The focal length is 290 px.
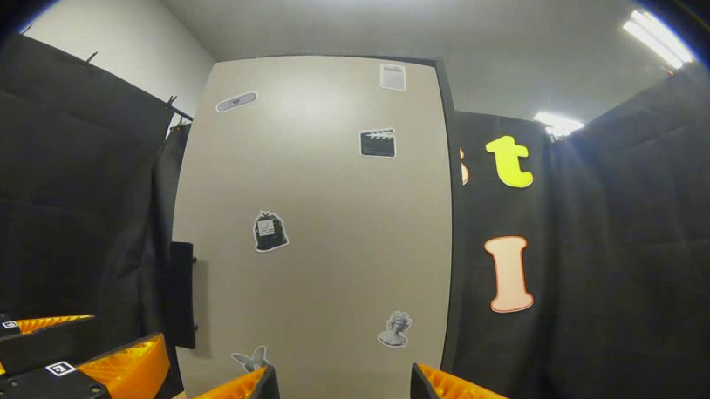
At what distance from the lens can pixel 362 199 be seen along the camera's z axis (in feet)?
0.977

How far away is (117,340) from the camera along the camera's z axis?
606 millimetres

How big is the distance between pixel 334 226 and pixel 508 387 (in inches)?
35.90

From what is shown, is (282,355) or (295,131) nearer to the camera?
(282,355)

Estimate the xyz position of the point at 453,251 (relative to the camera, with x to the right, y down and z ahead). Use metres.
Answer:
(0.111, 0.063, 0.296)

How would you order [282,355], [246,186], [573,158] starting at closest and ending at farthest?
[282,355] < [246,186] < [573,158]

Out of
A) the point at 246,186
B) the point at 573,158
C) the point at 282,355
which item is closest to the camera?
the point at 282,355

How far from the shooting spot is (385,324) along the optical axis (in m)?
0.263

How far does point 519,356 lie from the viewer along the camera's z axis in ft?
2.197

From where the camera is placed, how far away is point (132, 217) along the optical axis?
872 millimetres

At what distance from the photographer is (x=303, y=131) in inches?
12.33

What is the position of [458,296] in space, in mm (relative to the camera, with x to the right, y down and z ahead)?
(119, 120, 281)

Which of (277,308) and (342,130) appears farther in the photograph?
(342,130)

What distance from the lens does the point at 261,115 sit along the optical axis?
315 mm

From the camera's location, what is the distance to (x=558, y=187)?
937 millimetres

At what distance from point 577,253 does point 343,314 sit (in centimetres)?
94.4

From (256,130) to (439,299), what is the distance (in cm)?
30.3

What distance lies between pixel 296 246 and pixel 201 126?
0.698 ft

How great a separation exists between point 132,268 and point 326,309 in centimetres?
101.1

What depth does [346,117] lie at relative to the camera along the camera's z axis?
32.4 centimetres

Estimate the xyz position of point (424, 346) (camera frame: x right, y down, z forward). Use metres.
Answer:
(0.080, 0.179, 0.260)

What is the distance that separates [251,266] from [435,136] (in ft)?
0.905

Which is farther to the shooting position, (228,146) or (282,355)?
(228,146)
